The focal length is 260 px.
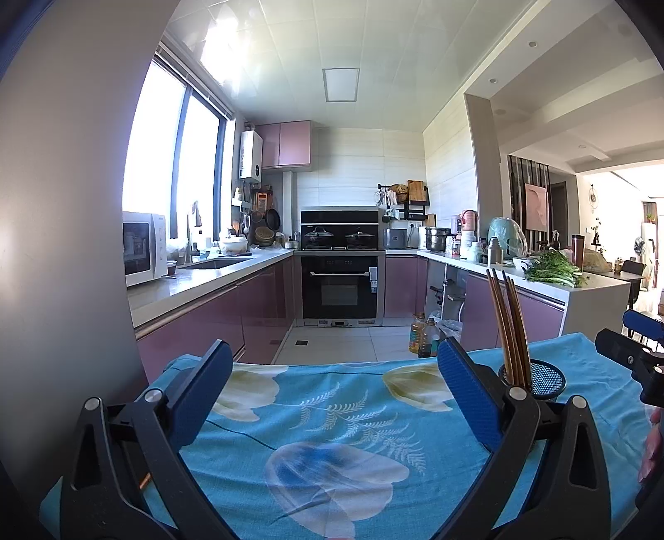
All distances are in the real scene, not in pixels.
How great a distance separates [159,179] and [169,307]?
48.38 inches

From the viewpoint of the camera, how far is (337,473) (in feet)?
0.679

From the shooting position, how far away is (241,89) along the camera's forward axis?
177.6 cm

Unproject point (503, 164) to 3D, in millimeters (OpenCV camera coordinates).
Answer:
(2433, -1500, 2879)

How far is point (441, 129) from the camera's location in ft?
7.436

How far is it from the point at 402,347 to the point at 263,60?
8.610 feet

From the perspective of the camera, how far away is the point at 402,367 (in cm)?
41.0

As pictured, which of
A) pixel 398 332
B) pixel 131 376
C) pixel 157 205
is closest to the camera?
pixel 131 376

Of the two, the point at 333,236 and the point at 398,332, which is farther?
the point at 333,236

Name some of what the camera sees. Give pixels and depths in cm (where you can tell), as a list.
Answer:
- grey fridge wall (62, 249)
- cloth (332, 416): 30.6 cm
- chopsticks (508, 328): 24.9 cm
- oven (339, 287): 257.0 cm
- mesh cup (540, 380)

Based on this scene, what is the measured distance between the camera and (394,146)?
288.0cm

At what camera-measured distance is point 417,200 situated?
9.509 ft

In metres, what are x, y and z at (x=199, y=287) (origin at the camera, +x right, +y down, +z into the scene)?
(-0.463, 0.066, 0.785)

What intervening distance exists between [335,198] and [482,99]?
78.62 inches

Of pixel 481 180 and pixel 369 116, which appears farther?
pixel 369 116

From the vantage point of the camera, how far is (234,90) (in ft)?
5.828

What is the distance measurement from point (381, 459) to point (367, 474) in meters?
0.029

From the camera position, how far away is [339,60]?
147.3cm
